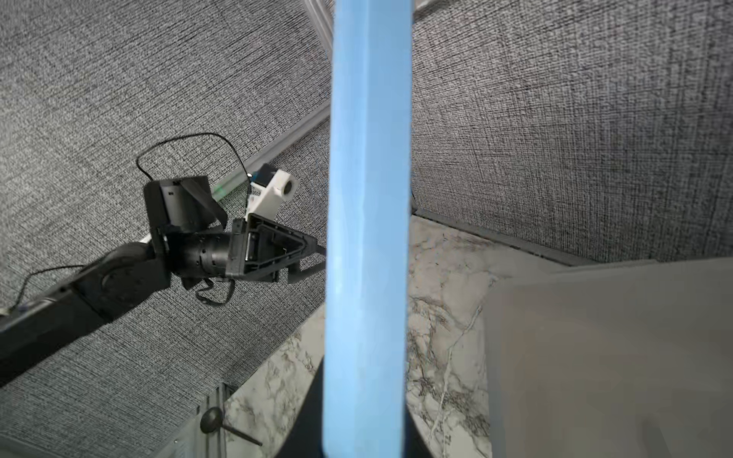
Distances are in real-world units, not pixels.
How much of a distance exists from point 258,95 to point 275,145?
112 mm

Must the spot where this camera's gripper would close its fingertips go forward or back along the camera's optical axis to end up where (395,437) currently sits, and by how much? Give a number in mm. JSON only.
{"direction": "back", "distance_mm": 43}

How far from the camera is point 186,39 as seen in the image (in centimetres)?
52.2

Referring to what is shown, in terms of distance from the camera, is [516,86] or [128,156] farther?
[128,156]

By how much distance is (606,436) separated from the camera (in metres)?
0.298

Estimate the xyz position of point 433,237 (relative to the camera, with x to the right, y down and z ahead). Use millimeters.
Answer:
(210, 44, 690)

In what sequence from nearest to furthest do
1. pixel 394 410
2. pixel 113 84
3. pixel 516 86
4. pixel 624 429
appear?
pixel 394 410 → pixel 624 429 → pixel 516 86 → pixel 113 84

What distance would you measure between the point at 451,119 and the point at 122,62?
648 millimetres

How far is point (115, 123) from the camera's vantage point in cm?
49.8

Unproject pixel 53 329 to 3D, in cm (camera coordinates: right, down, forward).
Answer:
(-30.9, 10.6, 26.2)

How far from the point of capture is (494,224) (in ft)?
2.025

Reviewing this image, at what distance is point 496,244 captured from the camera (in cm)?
57.2

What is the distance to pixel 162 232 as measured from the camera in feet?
1.011

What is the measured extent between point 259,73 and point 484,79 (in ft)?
1.571

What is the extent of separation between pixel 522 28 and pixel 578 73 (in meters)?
0.091

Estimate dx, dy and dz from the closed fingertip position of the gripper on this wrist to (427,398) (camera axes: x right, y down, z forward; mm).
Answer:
(119, 225, 328)

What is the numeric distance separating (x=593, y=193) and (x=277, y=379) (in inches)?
28.24

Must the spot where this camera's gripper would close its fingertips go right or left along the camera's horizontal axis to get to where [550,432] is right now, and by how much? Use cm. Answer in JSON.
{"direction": "right", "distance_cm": 24.7}

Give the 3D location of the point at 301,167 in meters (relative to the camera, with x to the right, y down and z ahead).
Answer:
(-0.145, -0.130, 0.690)

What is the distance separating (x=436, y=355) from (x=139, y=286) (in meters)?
0.455

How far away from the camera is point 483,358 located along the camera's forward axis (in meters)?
0.421

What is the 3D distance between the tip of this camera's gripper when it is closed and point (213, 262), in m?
0.281

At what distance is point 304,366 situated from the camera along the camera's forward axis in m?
0.598

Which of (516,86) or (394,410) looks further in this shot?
(516,86)

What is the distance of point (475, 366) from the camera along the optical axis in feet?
1.370

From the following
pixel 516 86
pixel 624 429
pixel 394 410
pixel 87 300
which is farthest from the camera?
pixel 516 86

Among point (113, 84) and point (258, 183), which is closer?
point (258, 183)
